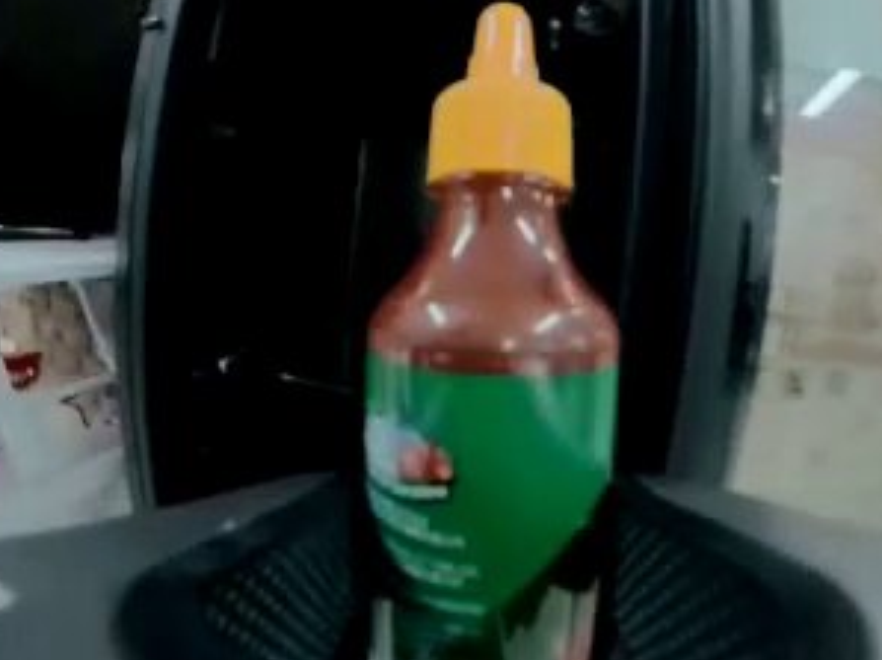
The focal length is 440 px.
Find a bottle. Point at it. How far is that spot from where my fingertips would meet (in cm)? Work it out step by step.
Where the fingertips would meet: at (450, 480), depth ≈ 10.7 cm
Bottle: at (492, 353), depth ≈ 7.4 cm
Forward = object depth - fingertip depth = 7.4 - 10.7 = -3.3 cm
Right of the fingertips ≈ 0.9 cm
Down from the fingertips ≈ -3.9 cm
Total distance = √(forward² + right² + down²) = √((-3.3)² + 0.9² + (-3.9)²) = 5.2 cm
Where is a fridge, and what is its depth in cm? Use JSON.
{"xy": [842, 327], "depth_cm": 55.0}
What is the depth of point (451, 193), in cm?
9.3
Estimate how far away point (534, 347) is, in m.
0.075
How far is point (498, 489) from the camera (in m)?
0.073
